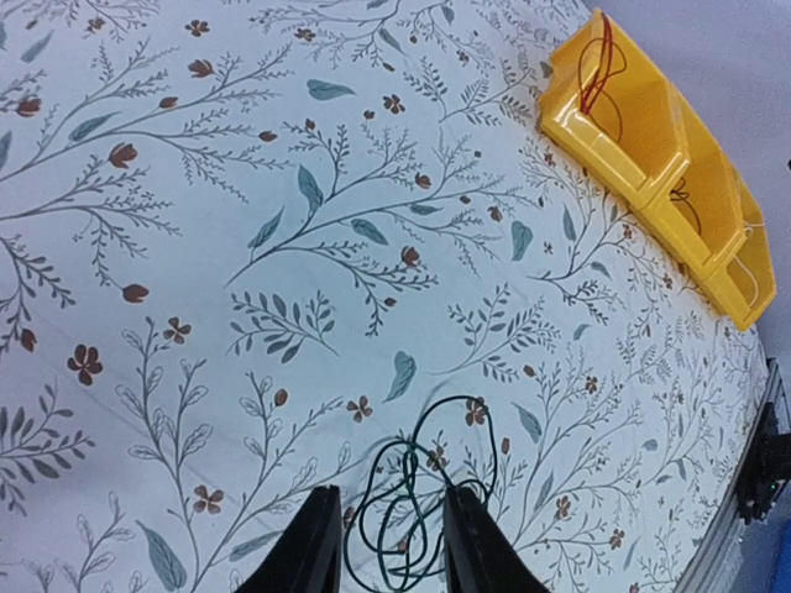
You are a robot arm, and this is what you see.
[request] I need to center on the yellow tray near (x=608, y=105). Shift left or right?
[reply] Right
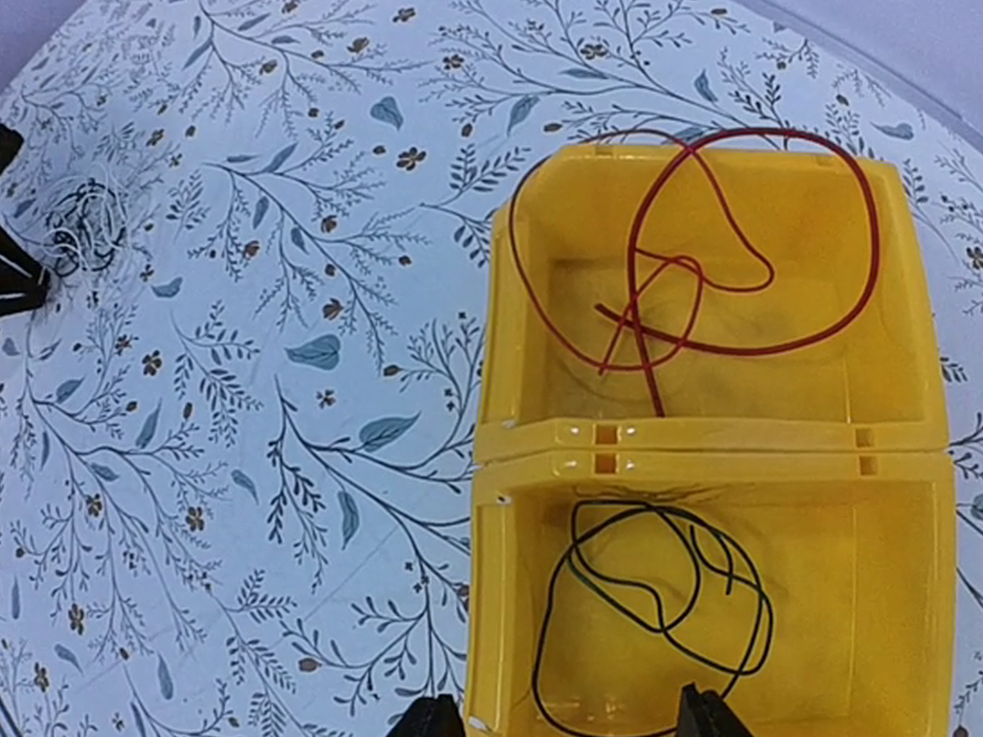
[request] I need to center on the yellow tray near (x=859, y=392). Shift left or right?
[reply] Right
